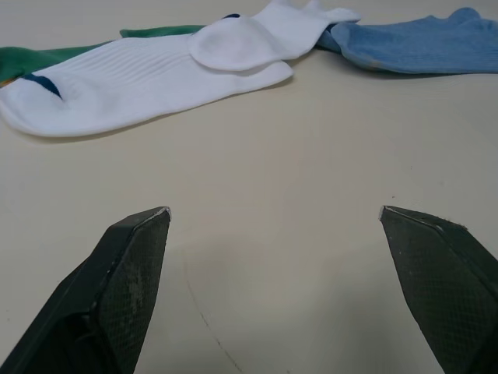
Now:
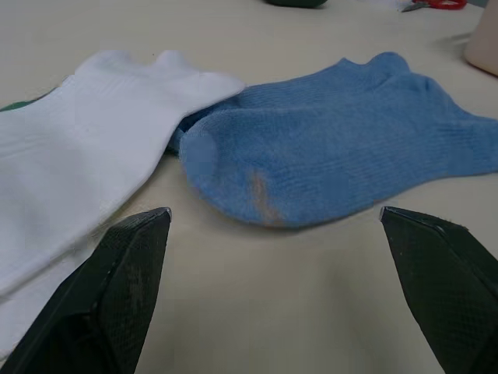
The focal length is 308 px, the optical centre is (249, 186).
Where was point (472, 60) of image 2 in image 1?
out of view
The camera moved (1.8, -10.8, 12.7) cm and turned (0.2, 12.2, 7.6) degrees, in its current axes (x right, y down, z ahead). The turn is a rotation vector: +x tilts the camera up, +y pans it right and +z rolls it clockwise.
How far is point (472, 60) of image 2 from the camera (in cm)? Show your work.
In image 1: out of view, so can't triangulate
Estimated depth ≈ 33.2 cm
